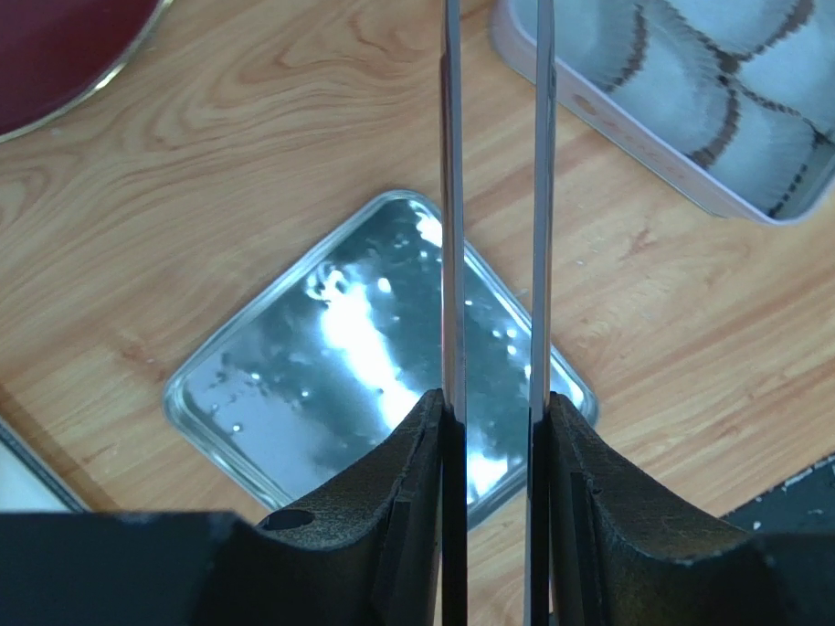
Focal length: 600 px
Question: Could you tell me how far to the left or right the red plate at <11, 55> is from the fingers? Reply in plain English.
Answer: The side offset from the fingertips to the red plate works out to 0.223 metres left.

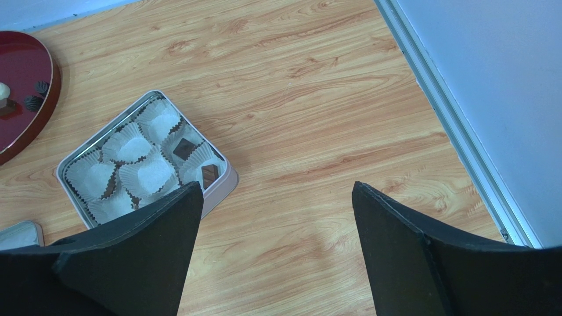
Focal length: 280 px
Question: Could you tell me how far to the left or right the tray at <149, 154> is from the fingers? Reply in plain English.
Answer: The side offset from the fingertips to the tray at <149, 154> works out to 0.181 metres left.

